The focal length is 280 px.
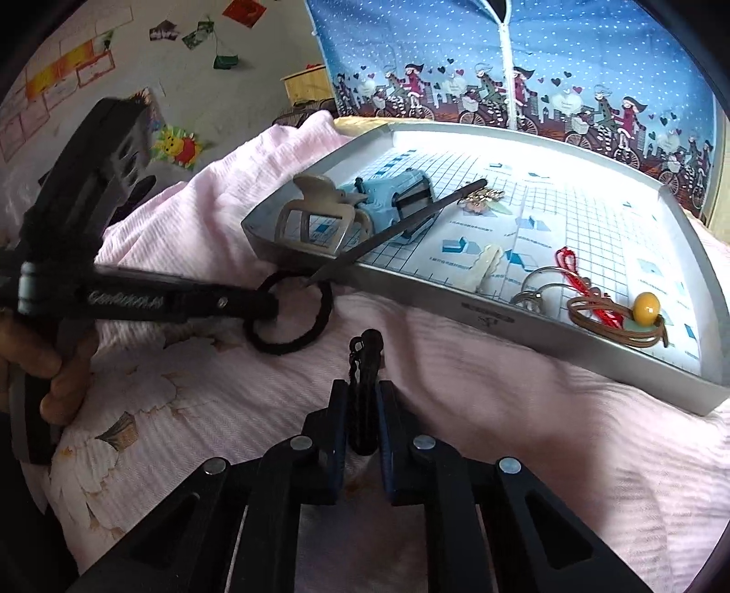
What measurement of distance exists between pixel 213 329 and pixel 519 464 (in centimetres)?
17.6

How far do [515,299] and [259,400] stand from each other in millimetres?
138

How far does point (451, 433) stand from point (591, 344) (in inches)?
2.71

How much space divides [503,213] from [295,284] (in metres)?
0.159

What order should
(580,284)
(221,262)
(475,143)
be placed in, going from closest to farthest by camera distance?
1. (580,284)
2. (221,262)
3. (475,143)

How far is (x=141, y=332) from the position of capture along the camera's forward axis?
15.6cm

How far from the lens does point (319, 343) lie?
13.9cm

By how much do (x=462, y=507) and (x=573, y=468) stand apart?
0.065m

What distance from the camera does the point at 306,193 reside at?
16.0 centimetres

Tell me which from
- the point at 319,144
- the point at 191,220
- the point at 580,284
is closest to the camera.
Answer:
the point at 580,284

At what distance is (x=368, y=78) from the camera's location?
78.4 cm

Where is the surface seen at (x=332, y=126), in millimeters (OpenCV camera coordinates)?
(-36, -246, 298)

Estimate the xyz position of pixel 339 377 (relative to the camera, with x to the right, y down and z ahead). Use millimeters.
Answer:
(-9, 26, 123)

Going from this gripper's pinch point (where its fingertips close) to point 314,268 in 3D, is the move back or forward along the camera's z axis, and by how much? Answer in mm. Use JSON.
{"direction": "forward", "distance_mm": 32}

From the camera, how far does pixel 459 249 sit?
0.166m

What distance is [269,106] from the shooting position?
5.677 ft

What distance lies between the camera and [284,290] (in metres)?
0.173

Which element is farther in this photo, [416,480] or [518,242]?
[518,242]

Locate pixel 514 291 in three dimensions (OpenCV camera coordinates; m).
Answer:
(0.084, -0.015, 0.137)

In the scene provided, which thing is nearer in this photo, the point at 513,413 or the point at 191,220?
the point at 513,413

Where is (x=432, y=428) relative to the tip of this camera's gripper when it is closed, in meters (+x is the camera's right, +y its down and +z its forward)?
(0.027, 0.006, -0.029)

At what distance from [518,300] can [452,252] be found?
5.3 cm

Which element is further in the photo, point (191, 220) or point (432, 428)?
point (191, 220)

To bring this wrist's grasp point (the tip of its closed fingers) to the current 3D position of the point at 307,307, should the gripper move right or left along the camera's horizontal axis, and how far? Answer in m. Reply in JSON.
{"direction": "left", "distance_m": 0.031}

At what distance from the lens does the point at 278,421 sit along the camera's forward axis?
0.106 metres

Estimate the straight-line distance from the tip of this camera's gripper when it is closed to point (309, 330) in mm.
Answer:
44

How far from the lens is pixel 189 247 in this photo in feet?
0.673
